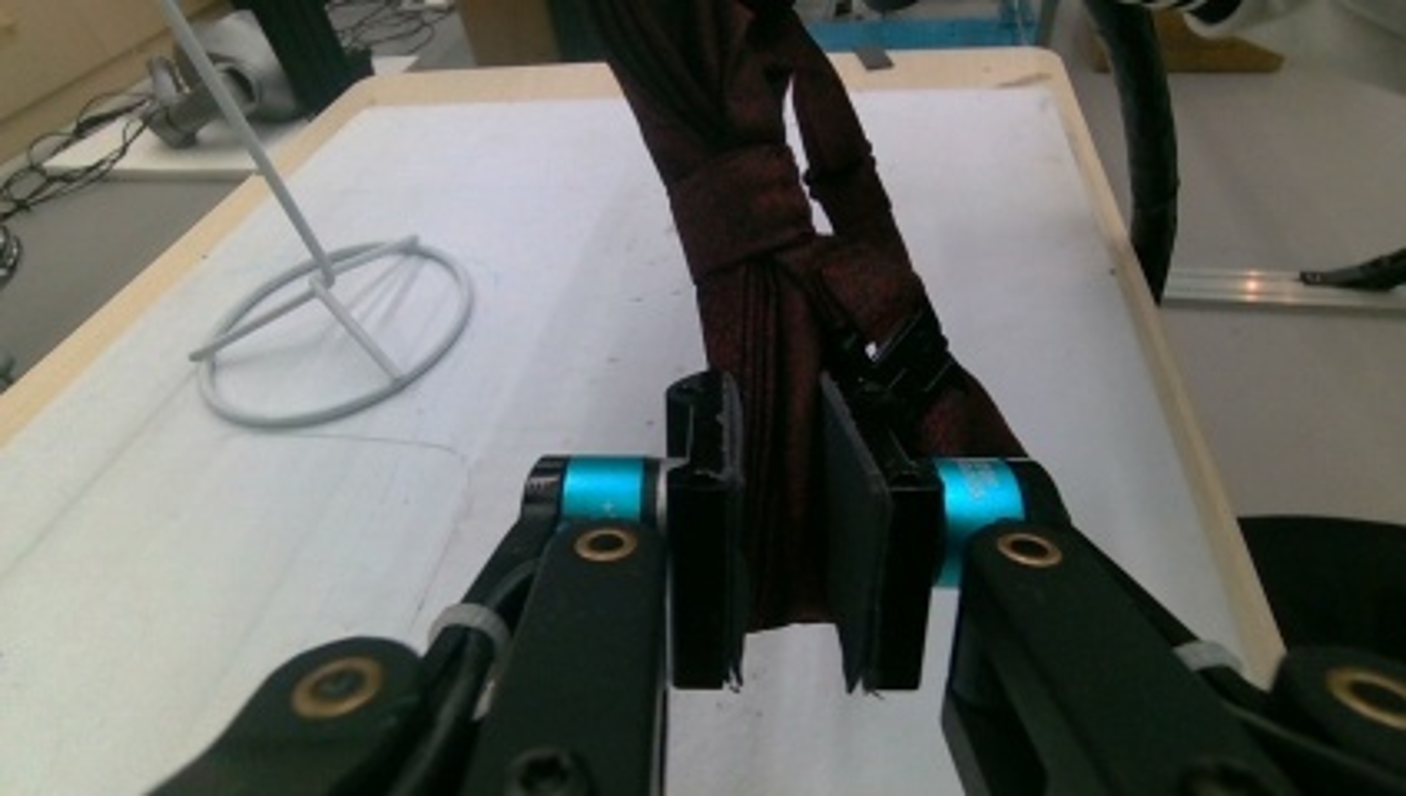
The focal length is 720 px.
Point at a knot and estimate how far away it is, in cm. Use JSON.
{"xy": [741, 203], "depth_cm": 9.2}
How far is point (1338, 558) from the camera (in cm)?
33.6
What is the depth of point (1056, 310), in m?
0.322
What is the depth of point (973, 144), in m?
0.425
